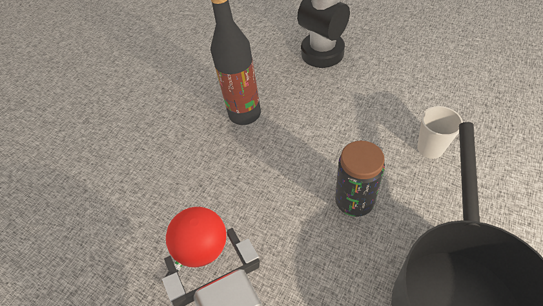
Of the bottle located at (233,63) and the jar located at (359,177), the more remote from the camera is the bottle.
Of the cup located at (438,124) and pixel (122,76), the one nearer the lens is the cup located at (438,124).
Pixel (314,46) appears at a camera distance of nine hundred millimetres.
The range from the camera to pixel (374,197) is six hundred thirty-four millimetres.
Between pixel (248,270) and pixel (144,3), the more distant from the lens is pixel (144,3).
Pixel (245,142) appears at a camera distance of eight hundred one millimetres.
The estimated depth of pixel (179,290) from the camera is four hundred fifty-one millimetres.
